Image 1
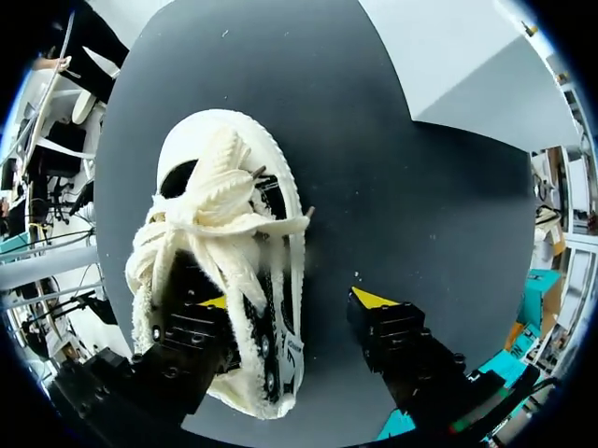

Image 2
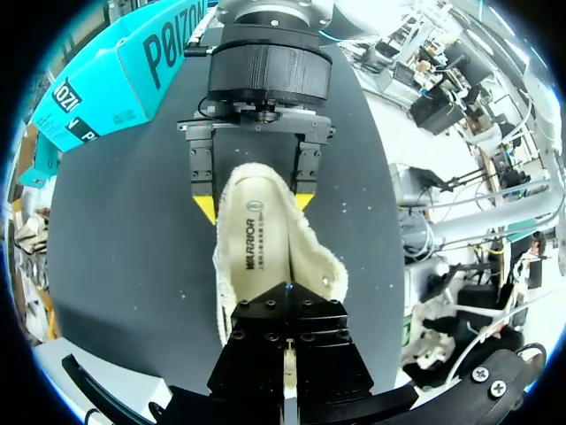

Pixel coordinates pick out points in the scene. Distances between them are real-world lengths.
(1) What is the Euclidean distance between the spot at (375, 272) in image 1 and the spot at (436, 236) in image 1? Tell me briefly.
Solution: Approximately 0.068 m.
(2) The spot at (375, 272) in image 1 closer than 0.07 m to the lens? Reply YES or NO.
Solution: NO
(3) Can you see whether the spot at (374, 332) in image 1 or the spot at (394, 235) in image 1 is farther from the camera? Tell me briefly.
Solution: Probably the spot at (394, 235) in image 1.
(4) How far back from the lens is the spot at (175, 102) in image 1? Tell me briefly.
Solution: About 0.142 m from the camera.
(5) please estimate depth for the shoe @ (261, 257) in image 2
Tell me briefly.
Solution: Somewhere near 0.181 m.
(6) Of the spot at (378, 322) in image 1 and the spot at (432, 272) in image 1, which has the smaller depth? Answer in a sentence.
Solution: The spot at (378, 322) in image 1 is the nearer one.
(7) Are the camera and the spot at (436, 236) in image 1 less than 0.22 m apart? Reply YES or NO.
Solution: YES
